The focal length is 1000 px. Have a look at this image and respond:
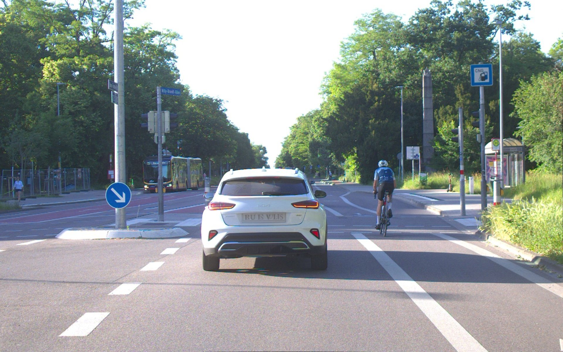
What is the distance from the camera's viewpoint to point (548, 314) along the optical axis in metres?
10.3

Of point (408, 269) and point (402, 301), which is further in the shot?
point (408, 269)

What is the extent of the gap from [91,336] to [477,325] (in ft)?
12.2

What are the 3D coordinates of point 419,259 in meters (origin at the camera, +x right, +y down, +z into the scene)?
(2.23, 1.38, 16.00)

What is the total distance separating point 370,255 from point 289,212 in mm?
3594

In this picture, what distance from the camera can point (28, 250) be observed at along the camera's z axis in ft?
61.3

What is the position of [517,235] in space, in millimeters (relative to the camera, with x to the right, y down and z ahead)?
(4230, 1106, 17868)

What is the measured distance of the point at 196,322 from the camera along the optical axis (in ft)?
31.6

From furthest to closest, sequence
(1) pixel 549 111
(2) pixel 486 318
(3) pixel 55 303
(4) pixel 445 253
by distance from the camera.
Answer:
(1) pixel 549 111
(4) pixel 445 253
(3) pixel 55 303
(2) pixel 486 318

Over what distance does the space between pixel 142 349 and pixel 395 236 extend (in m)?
13.8

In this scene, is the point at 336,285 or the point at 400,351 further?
the point at 336,285

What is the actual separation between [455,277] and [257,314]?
419 cm

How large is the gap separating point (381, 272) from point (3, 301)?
5.35 meters

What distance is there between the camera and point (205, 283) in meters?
12.9

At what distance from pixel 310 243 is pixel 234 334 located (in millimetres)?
4513

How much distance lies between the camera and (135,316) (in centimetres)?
1010

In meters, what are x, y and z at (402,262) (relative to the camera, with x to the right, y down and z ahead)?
(1.90, 1.39, 15.55)

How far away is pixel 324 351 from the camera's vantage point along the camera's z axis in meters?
8.30

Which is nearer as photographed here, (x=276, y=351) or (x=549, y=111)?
(x=276, y=351)

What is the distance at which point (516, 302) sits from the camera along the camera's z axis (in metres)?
11.1

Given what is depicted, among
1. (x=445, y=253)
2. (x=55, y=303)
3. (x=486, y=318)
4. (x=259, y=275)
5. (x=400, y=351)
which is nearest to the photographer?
(x=400, y=351)

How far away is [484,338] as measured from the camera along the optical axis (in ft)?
29.2

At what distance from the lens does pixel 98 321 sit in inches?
383
